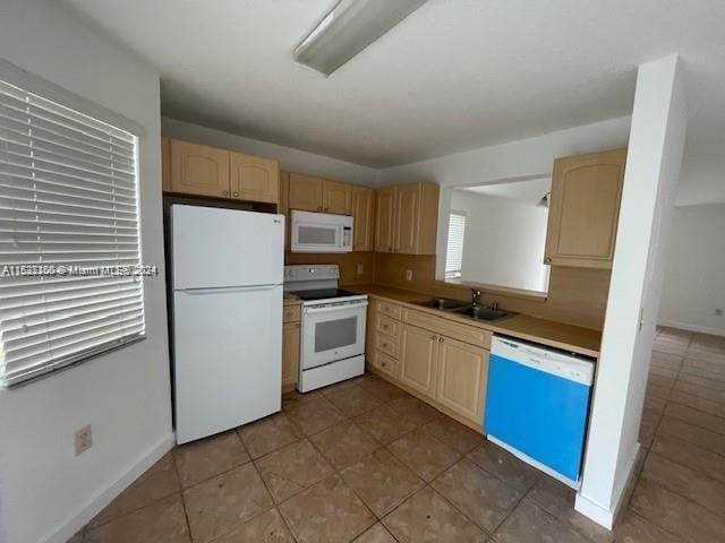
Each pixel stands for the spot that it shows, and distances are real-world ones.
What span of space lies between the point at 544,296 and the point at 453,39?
6.80ft

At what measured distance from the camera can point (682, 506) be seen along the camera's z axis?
5.84 ft

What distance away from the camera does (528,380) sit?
2.00 metres

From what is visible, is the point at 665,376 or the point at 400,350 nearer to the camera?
the point at 400,350

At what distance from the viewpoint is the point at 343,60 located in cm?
151

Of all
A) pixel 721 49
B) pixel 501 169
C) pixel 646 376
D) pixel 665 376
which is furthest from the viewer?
pixel 665 376

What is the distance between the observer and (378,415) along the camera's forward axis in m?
2.57

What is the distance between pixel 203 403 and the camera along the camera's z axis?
7.03ft

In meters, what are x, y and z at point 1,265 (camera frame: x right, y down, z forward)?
(-1.42, -0.02, 1.16)

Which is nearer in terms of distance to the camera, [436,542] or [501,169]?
[436,542]

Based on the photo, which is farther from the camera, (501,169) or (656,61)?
(501,169)

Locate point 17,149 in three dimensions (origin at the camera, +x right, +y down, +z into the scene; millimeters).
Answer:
(-1411, -498, 1207)

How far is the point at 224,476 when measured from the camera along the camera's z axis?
185cm

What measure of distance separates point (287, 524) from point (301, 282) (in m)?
2.15

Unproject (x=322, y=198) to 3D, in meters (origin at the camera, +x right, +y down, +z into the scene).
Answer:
(-0.43, -0.78, 3.13)

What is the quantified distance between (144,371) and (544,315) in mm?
2993

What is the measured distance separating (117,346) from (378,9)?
209 cm

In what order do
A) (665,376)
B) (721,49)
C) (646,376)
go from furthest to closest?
1. (665,376)
2. (646,376)
3. (721,49)

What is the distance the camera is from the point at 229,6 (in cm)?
125

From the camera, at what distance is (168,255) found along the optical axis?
81.4 inches

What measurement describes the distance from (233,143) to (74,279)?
1965mm

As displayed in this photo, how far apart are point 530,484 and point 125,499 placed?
7.99 ft

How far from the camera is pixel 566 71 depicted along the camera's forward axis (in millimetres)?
1601
